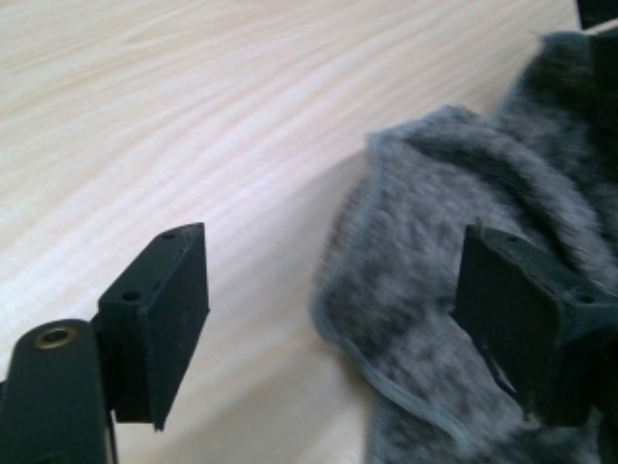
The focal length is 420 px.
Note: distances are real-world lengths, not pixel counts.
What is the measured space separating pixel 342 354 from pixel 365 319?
1.7 centimetres

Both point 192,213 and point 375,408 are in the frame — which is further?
point 192,213

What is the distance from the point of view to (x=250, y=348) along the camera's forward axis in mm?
156

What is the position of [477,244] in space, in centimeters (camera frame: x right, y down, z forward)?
(3.8, 0.3, 9.5)

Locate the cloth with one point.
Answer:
(468, 194)

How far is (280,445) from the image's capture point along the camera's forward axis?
0.143 metres

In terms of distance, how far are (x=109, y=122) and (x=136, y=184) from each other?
3.7cm

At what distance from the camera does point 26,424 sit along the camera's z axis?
50 millimetres

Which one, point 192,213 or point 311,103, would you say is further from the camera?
point 311,103

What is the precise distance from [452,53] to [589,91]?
0.284 feet

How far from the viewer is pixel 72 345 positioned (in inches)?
2.53

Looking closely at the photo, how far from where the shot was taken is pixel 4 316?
0.145 m

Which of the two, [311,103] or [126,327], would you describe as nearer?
[126,327]

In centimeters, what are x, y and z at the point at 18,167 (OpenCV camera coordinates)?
(-12.3, -2.7, 17.3)

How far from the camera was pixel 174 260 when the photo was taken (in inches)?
3.32

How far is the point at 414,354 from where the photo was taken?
0.158 metres

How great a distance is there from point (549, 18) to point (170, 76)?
27.5 cm

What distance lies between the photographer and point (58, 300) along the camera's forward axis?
0.496 feet
